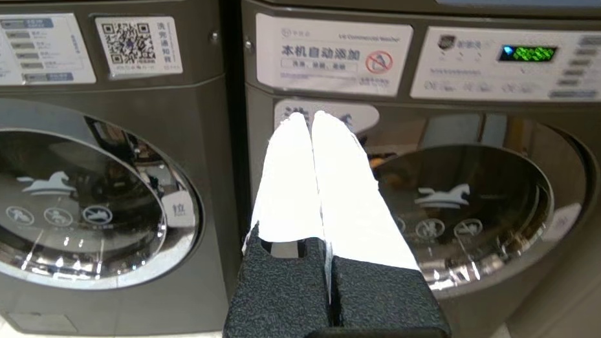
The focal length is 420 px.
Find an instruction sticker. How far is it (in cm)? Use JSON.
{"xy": [341, 57], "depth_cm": 55.2}
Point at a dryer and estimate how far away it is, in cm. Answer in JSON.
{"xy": [48, 165], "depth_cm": 73.3}
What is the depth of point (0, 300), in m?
1.048
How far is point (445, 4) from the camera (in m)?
0.491
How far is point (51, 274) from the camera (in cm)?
93.6
